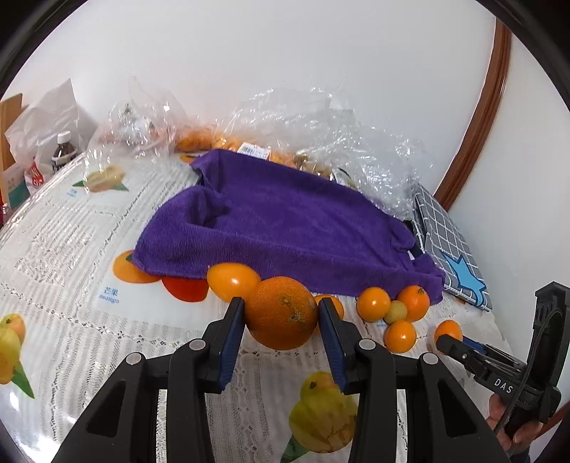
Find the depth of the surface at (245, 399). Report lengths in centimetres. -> 10.9 centimetres
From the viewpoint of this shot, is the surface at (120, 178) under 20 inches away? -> yes
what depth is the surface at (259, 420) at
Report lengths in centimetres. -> 10.1 centimetres
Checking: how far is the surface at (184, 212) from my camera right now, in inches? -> 6.4 inches
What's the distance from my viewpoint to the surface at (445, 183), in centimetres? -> 58.1 centimetres
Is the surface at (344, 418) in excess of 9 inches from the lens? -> no
